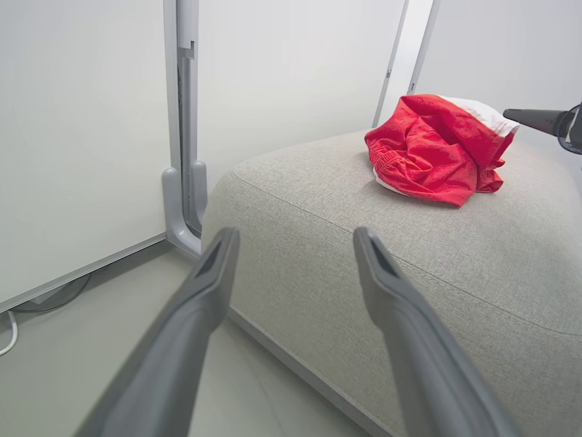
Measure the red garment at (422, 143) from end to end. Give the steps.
True span ≈ 20.1 cm
Edges: (369, 131), (503, 162)
Span in pixels = √((503 - 369)² + (162 - 131)²) = 138 px
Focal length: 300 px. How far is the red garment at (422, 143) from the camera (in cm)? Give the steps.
Depth = focal length × true span / span in pixels = 300 × 20.1 / 138 = 43.7 cm
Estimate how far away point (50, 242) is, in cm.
52.8
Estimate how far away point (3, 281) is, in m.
0.486
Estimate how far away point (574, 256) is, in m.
0.353
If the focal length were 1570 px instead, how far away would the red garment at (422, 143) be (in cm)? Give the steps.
Depth = focal length × true span / span in pixels = 1570 × 20.1 / 138 = 228.7 cm
